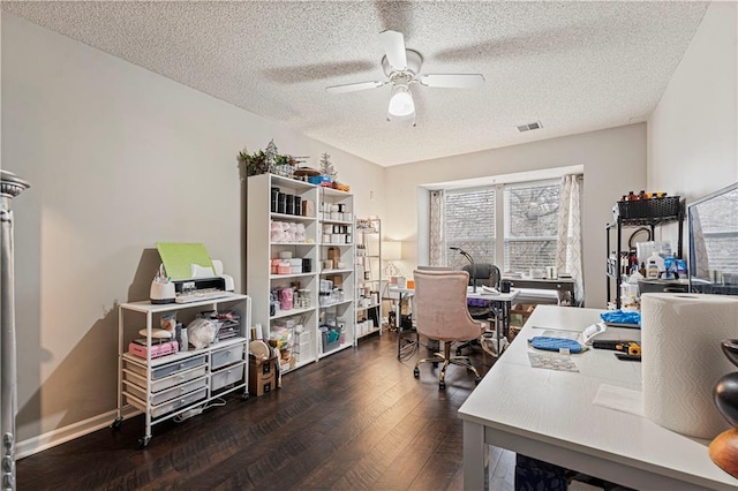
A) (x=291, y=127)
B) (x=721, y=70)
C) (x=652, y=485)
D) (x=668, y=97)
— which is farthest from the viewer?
(x=291, y=127)

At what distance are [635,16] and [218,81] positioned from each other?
294 centimetres

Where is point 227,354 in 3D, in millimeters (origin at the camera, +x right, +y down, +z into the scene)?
(-1116, 861, 2654)

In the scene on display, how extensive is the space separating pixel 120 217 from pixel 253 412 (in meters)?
1.75

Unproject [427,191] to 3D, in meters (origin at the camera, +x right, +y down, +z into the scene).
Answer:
(0.97, -0.89, 5.58)

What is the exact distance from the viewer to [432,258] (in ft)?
18.2

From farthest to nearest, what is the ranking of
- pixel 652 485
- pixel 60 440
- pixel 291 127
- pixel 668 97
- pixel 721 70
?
1. pixel 291 127
2. pixel 668 97
3. pixel 60 440
4. pixel 721 70
5. pixel 652 485

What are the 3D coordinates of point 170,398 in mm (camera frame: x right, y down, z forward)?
(-1334, 1025, 2254)

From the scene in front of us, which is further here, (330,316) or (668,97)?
(330,316)

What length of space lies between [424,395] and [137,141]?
9.94 feet

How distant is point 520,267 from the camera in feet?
16.3

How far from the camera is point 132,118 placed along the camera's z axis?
8.30ft

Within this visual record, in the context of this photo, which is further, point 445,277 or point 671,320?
point 445,277

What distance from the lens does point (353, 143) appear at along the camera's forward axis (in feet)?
14.3

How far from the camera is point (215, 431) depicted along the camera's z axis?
2262 millimetres

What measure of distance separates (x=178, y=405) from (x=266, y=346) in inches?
31.8

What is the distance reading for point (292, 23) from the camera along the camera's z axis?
2055 millimetres

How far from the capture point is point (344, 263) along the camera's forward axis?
14.0 feet

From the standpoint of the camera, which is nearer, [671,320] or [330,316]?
[671,320]

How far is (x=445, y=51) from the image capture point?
2338 millimetres

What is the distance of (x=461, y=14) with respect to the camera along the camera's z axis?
1.96 m

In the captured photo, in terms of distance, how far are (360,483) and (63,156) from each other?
107 inches

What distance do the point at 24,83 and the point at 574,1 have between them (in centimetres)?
326
